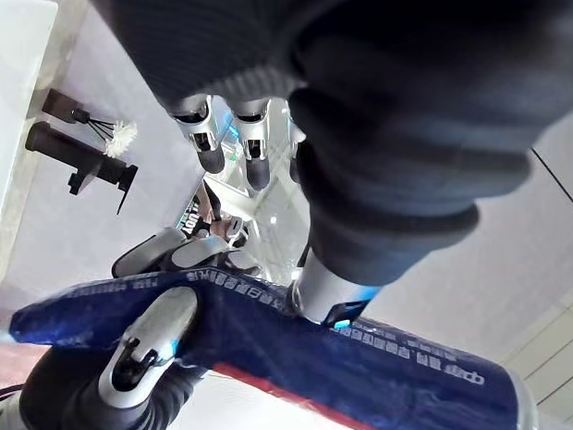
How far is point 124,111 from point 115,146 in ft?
0.240

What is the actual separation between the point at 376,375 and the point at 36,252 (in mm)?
783

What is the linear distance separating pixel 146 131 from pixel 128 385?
0.541 meters

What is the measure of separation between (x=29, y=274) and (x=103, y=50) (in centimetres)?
52.3

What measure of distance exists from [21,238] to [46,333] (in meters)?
0.621

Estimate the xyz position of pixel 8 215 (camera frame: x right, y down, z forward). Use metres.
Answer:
(-0.535, 0.002, 0.540)

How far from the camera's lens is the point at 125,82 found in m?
0.518

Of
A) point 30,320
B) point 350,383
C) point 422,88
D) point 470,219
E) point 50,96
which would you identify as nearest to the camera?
point 422,88

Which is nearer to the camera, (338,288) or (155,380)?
(338,288)

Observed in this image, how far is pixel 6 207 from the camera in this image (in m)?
0.520

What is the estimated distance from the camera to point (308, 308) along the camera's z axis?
119mm

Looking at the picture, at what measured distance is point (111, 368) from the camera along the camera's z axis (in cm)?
12.6

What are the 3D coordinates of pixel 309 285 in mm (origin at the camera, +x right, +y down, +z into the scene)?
(9, 28, 109)

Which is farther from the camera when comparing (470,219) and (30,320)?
(30,320)

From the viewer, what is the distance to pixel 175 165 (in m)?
0.608

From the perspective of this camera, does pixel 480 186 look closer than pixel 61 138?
Yes

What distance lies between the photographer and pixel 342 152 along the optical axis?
0.200ft

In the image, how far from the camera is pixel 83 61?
0.488 m

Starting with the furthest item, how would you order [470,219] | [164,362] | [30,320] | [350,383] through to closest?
1. [30,320]
2. [164,362]
3. [350,383]
4. [470,219]

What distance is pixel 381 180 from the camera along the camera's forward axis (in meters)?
0.065

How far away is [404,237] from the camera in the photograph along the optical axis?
0.079 m

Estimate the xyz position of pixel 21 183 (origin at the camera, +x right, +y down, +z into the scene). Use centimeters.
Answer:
(-50.5, -5.9, 53.8)

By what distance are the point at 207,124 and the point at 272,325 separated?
0.355 ft
